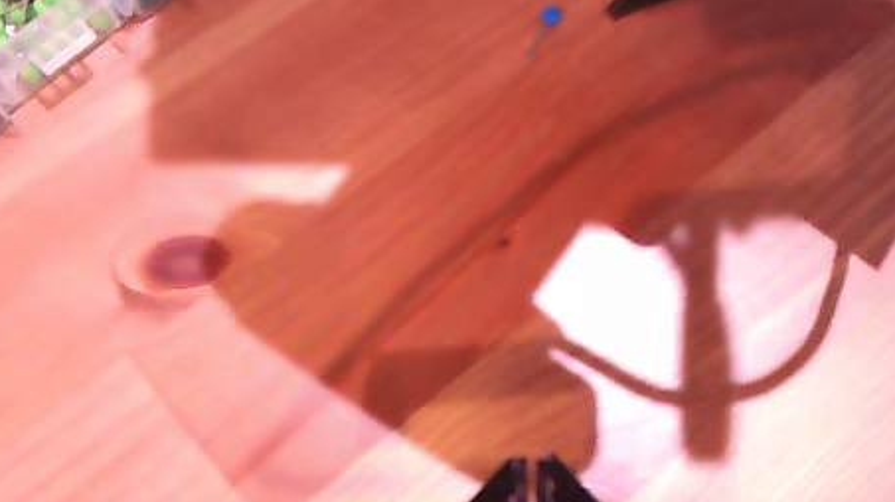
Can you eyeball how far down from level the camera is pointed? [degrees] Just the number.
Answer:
77
